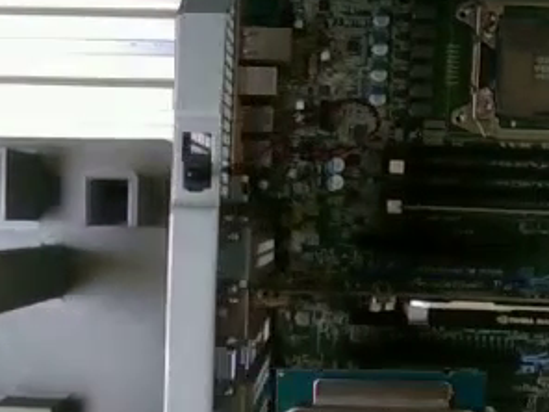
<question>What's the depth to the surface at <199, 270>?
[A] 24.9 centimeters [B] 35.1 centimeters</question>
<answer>A</answer>
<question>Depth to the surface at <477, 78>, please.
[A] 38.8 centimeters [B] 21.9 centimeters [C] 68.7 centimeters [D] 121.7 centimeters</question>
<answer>A</answer>
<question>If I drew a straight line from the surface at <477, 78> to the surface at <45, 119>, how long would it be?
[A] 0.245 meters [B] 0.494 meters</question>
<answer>A</answer>
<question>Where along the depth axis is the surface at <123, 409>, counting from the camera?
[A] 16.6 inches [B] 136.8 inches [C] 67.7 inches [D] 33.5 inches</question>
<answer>A</answer>
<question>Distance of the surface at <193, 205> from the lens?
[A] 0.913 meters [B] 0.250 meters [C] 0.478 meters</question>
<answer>B</answer>
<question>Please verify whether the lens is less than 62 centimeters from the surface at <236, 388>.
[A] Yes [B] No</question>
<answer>A</answer>
